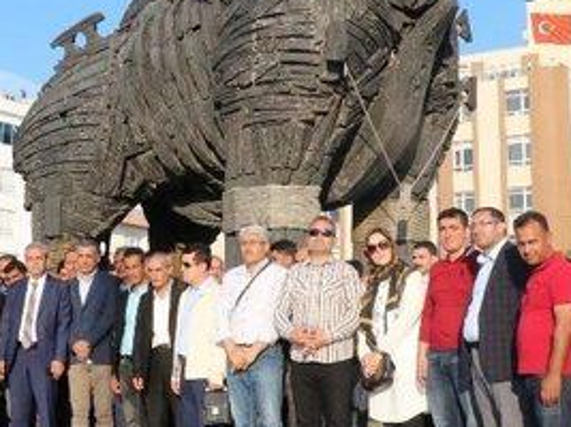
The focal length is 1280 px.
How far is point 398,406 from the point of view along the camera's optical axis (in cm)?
870

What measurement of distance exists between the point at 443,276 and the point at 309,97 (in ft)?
5.88

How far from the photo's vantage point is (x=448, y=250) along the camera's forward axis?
846 centimetres

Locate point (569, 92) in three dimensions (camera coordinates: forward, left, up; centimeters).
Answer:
(6328, -1367, 588)

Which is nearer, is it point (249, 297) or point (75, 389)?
point (249, 297)

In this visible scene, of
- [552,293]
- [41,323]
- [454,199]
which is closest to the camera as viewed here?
[552,293]

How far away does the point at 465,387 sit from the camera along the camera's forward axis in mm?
8097

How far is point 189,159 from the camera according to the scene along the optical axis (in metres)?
10.6

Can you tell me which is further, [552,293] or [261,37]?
[261,37]

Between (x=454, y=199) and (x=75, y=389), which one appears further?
(x=454, y=199)

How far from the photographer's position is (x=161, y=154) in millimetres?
10814

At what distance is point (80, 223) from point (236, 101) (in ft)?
8.54

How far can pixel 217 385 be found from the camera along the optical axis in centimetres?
918

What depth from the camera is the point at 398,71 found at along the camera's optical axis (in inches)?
384

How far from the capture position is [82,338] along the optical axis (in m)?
10.4

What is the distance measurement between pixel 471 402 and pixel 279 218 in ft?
6.95

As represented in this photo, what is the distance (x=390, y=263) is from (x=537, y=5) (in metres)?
60.0

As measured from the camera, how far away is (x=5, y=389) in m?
11.2

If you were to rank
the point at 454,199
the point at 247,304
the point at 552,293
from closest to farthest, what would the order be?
the point at 552,293
the point at 247,304
the point at 454,199

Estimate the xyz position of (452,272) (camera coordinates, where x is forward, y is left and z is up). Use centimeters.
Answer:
(836, -106, -37)

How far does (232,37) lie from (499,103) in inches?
2204

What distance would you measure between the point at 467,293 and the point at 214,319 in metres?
2.01

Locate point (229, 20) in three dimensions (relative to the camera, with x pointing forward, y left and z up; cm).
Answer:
(985, 43, 150)
